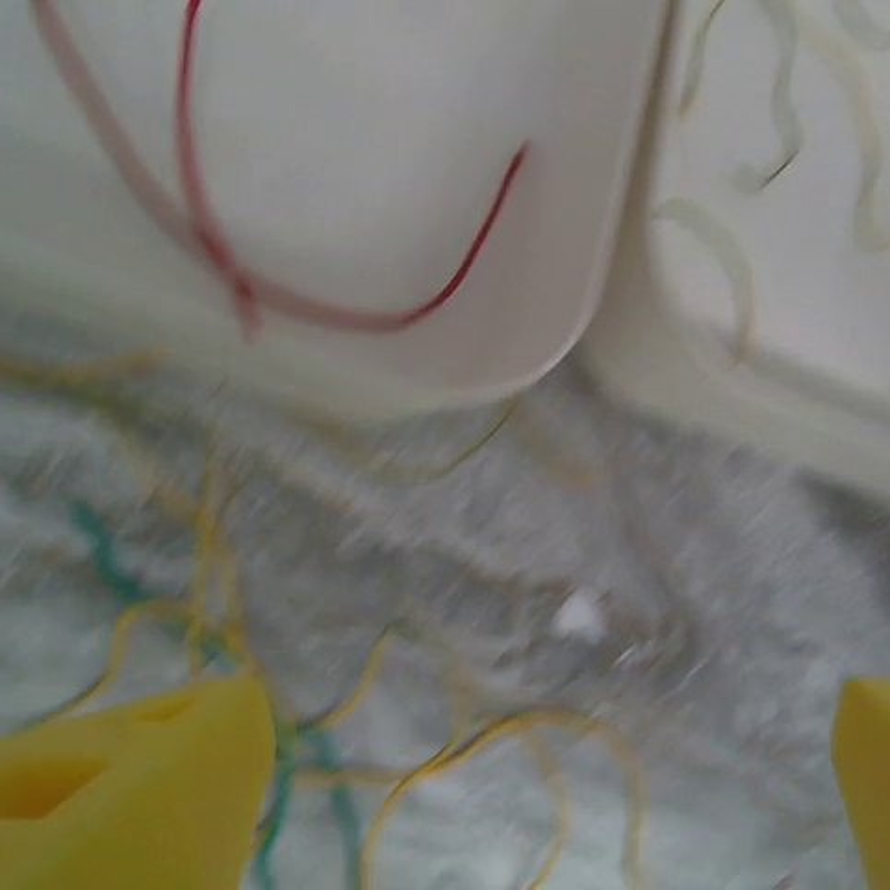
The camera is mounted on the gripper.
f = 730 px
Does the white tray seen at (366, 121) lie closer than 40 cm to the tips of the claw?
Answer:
yes
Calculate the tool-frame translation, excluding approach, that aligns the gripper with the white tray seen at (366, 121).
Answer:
left 6.7 cm / up 6.5 cm
